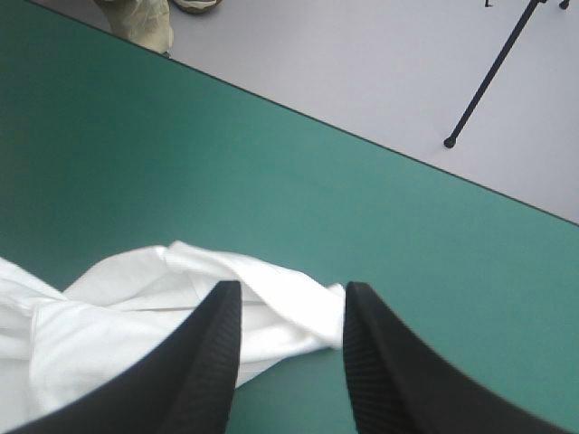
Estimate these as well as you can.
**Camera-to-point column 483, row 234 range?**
34.9 cm

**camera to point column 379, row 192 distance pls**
35.3 cm

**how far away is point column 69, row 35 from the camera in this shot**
37.8 cm

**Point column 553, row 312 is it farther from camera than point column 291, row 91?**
No

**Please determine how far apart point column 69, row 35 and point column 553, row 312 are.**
43.7 cm

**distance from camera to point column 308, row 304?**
29.6 cm

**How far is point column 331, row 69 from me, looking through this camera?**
123.5 cm

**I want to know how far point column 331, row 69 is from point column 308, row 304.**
103.5 cm

